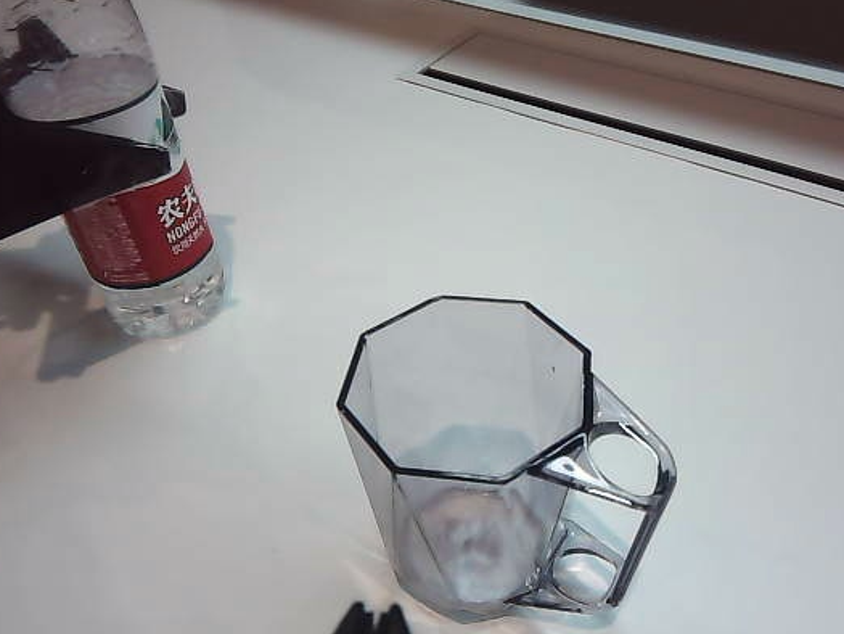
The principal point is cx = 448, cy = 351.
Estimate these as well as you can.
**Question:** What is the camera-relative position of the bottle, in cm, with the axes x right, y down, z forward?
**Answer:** -15.4, -12.5, 29.3

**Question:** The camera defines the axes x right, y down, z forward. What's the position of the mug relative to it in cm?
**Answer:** 1.1, 2.1, 28.2

